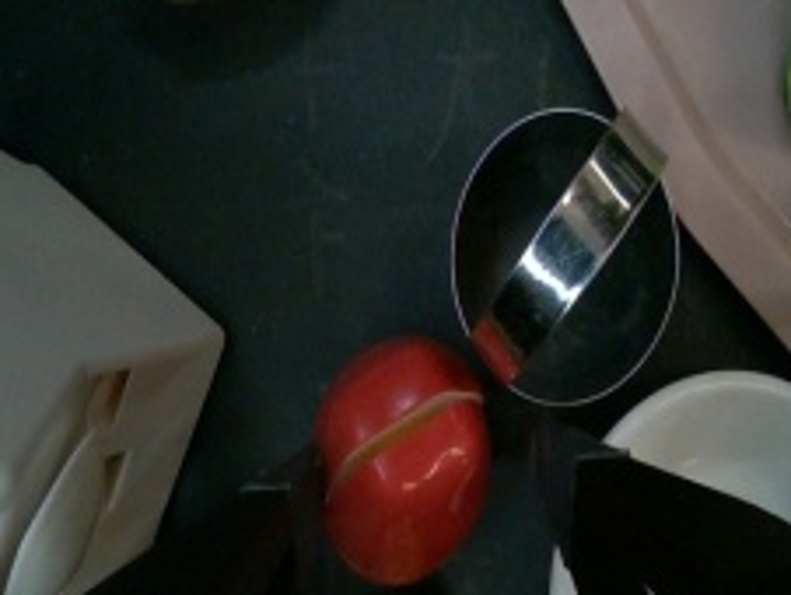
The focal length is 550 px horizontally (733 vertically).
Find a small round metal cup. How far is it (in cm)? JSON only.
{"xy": [568, 236], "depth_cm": 9.9}
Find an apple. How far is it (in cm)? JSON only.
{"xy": [404, 432], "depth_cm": 13.9}
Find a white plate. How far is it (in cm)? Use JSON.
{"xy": [768, 442], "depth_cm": 15.2}
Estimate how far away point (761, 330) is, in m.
0.16
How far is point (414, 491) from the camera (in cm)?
13.8
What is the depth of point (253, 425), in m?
0.20
